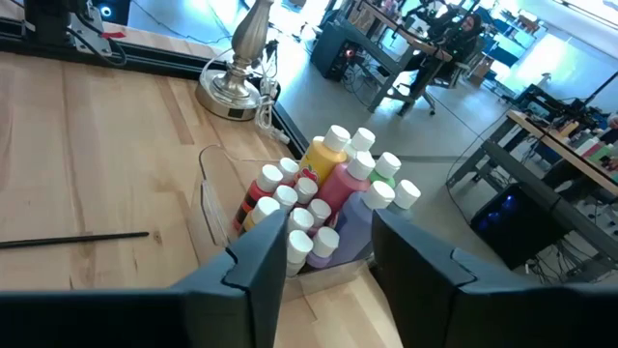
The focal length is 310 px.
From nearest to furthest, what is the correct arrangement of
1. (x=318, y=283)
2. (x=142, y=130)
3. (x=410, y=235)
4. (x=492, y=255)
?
(x=410, y=235)
(x=318, y=283)
(x=142, y=130)
(x=492, y=255)

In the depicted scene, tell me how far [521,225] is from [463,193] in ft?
2.097

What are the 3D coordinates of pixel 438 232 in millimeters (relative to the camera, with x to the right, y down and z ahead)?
(941, 442, 2253)

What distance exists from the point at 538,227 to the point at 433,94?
3.018 metres

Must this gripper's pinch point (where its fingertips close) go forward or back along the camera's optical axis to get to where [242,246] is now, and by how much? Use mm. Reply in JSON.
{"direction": "back", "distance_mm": 33}

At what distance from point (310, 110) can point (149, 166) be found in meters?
2.402

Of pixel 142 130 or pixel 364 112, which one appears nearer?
pixel 142 130

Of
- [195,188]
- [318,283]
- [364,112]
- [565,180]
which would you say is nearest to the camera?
[318,283]

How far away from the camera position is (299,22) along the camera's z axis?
4.336 metres

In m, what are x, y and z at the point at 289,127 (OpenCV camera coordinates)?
(-0.039, -0.090, 0.651)

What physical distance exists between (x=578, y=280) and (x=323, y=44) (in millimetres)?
3145

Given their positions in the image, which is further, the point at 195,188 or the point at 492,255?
the point at 492,255

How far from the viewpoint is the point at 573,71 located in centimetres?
425.1

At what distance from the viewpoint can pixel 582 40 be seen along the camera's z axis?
4.328 meters

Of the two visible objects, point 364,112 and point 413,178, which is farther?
point 364,112

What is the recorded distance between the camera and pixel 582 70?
4171 millimetres

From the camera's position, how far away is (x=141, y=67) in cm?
58.2

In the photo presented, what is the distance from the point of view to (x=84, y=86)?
0.489 metres

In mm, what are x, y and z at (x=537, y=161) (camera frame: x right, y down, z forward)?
(2062, -80, 2800)

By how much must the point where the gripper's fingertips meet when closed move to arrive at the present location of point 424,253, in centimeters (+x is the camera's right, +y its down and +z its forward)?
(1.6, 0.1, -3.7)

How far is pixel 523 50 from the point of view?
4665mm

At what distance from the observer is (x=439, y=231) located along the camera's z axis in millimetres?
2271

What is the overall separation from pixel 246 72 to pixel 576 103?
298.9 cm

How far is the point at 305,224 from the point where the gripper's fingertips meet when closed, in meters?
0.232

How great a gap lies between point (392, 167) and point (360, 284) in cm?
18.0

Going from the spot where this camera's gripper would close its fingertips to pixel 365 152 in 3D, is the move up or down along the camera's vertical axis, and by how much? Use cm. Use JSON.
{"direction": "up", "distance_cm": 4.3}

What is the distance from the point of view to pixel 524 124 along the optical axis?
242.9 centimetres
